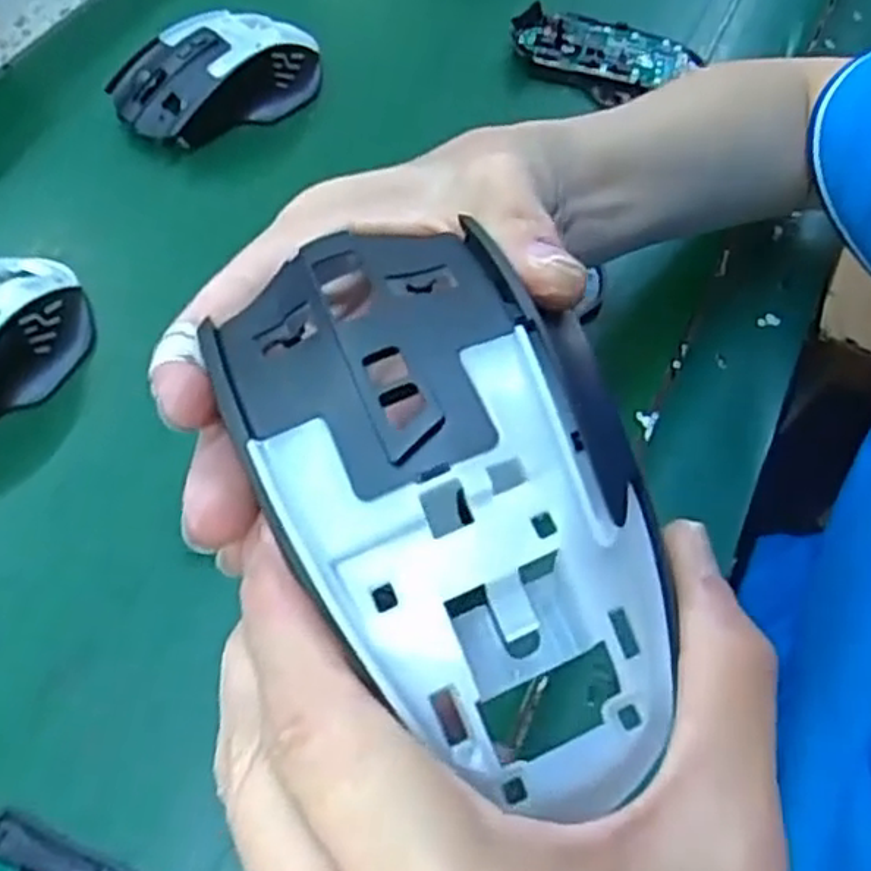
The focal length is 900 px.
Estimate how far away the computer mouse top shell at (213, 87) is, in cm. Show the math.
Edge pixels: (114, 109), (317, 42)
Physical size ≈ 11.5 cm
Size in the image = √((317 − 114)² + (109 − 42)²) = 214 px
Distance from the camera = focal length × physical size / size in the image = 900 × 11.5 / 214 = 48.4 cm
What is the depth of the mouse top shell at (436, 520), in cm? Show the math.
Edge pixels: (336, 232), (595, 819)
Physical size ≈ 11.6 cm
Size in the image = √((595 − 336)² + (819 − 232)²) = 642 px
Distance from the camera = focal length × physical size / size in the image = 900 × 11.6 / 642 = 16.3 cm
